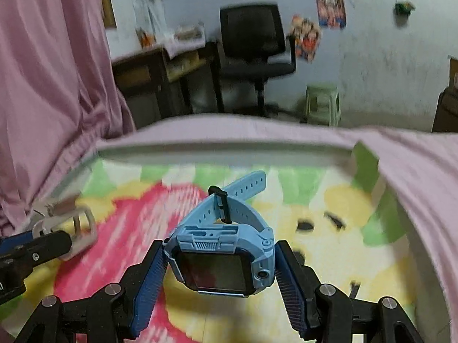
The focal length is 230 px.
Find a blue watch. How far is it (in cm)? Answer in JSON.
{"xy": [229, 257], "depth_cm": 9.8}
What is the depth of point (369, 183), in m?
0.199
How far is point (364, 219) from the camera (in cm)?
18.0
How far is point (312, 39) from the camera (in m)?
1.445
